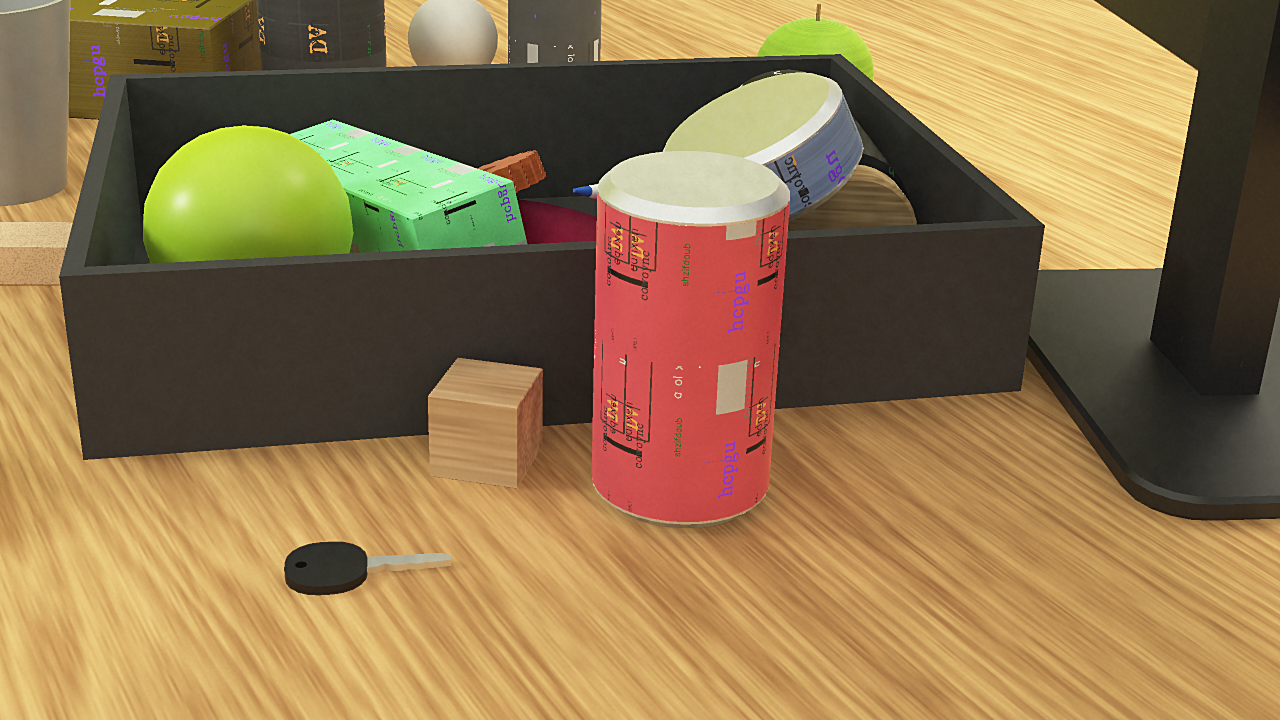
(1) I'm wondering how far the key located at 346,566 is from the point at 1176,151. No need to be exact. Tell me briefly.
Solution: Straight line: 646 mm.
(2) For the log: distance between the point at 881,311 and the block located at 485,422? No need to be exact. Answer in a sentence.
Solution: They're about 173 mm apart.
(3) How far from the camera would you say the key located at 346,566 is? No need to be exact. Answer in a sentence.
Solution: That's 557 mm.
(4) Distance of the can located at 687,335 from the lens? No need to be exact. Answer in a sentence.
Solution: Its depth is about 555 mm.
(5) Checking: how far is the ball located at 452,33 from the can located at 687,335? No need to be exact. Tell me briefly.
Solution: ~548 mm
